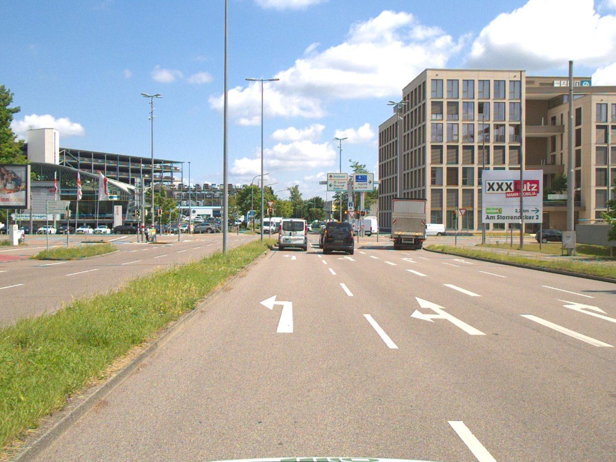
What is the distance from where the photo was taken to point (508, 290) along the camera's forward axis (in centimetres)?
1564

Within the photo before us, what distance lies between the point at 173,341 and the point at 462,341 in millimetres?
3933

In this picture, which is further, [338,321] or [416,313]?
[416,313]

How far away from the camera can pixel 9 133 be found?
50.5m

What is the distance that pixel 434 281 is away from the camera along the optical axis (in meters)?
17.8

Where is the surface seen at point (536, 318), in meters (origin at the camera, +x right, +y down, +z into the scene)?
(3.91, 1.43, 10.71)

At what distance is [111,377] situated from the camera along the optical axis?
19.0ft

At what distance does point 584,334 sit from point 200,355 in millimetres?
5693

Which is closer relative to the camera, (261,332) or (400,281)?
(261,332)

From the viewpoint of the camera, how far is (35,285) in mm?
16231

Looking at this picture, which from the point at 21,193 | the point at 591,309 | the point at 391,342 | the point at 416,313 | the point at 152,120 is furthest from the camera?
the point at 152,120

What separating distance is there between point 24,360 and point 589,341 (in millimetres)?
7165

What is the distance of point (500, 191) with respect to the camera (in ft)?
172

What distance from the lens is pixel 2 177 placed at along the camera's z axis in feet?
134

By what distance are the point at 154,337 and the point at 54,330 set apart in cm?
121

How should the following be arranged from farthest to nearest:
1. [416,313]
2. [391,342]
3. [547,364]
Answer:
[416,313] → [391,342] → [547,364]

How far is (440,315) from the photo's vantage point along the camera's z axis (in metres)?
11.0

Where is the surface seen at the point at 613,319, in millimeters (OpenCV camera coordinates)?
(5254, 1454, 10815)

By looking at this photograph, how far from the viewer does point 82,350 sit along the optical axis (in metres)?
6.04

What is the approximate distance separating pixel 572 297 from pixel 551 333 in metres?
5.23

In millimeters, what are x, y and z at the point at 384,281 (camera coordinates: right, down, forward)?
(2190, 1367, 17794)

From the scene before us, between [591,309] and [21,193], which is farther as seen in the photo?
[21,193]

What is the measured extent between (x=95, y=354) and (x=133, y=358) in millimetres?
489
